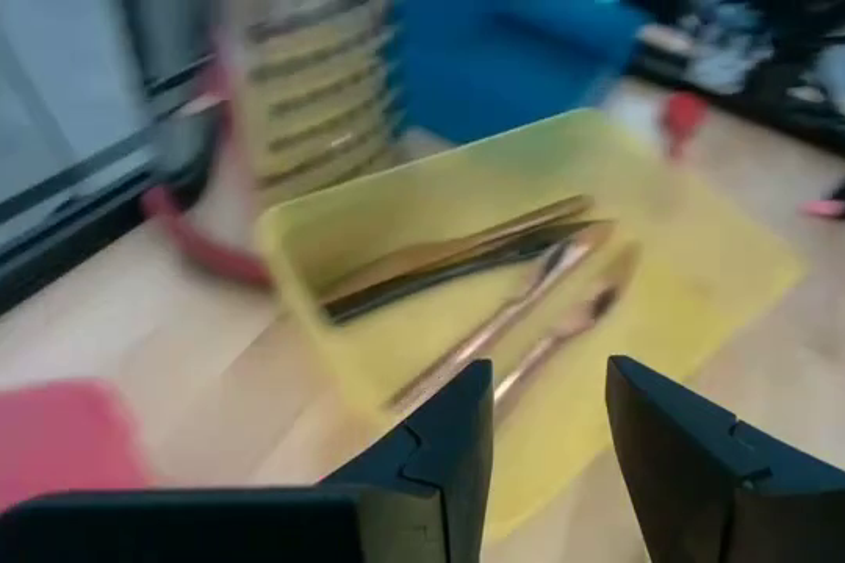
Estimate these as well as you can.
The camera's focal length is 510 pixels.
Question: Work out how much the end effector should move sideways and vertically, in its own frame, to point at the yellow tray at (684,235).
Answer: Right by 12 cm; down by 3 cm

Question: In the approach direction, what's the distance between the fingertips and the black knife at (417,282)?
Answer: 20 cm

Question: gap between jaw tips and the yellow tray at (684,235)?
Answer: 27 cm

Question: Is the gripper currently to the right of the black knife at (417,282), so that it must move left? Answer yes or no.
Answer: Yes

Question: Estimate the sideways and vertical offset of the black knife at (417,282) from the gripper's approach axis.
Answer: Left by 6 cm; down by 5 cm

